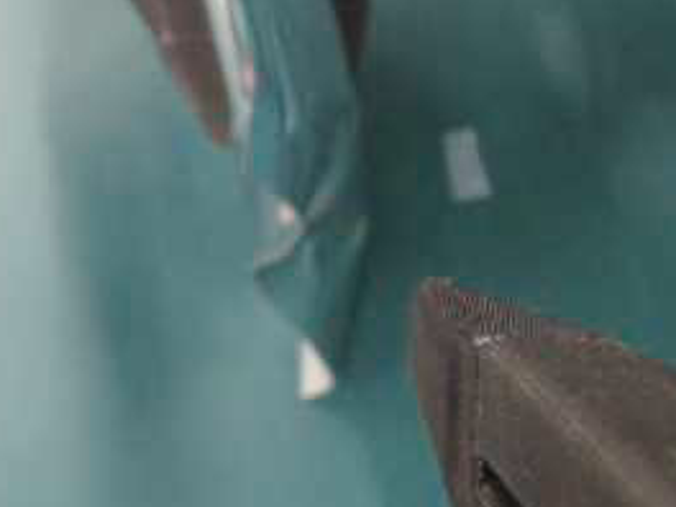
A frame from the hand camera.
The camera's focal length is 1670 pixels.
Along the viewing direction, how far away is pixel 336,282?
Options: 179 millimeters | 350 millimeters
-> 350 millimeters
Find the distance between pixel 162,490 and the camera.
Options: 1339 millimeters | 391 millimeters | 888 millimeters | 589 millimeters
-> 391 millimeters
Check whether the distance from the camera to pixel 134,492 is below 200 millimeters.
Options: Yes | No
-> No
